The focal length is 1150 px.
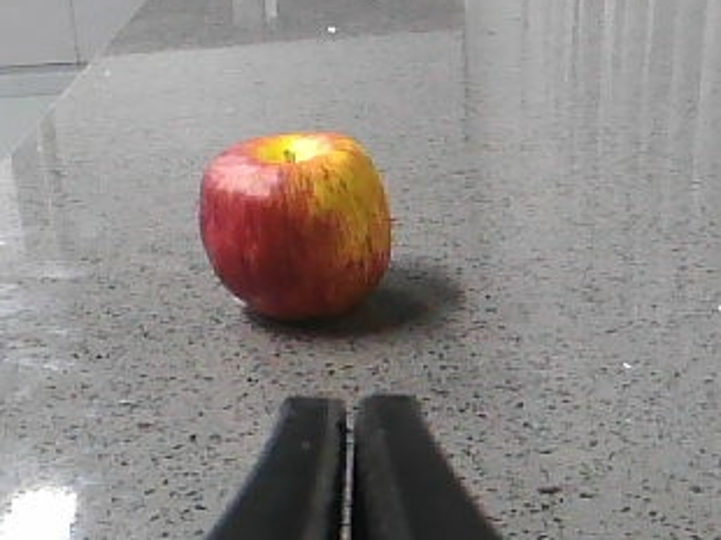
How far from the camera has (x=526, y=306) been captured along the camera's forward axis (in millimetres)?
436

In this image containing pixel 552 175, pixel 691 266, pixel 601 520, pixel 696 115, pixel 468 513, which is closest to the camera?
pixel 468 513

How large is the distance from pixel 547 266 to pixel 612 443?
0.130 meters

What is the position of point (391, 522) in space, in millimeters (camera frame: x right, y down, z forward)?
(3, 21, 96)

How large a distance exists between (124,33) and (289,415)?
857 mm

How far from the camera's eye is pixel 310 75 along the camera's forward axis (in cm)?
77.4

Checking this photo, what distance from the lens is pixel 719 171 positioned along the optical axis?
553mm

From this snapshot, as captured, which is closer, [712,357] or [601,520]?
[601,520]

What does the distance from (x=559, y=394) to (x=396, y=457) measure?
27.5cm

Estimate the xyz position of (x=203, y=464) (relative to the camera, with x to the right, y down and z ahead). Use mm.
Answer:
(-48, 59, 351)

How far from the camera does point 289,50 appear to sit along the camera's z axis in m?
0.841

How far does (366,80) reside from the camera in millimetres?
752

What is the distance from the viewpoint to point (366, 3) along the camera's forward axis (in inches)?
38.76

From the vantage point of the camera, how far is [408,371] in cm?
39.5

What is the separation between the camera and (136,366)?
1.349 feet

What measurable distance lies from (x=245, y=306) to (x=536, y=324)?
11.3 centimetres

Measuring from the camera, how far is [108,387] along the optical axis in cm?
39.8

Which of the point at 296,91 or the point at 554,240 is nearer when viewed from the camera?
the point at 554,240

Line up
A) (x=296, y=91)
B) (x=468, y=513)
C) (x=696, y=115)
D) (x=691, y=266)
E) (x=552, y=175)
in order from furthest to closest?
(x=296, y=91) → (x=696, y=115) → (x=552, y=175) → (x=691, y=266) → (x=468, y=513)

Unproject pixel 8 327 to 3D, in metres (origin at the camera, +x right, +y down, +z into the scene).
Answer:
(-0.137, 0.022, 0.447)

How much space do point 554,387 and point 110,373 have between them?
0.154 metres

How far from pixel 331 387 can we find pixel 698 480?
4.76 inches
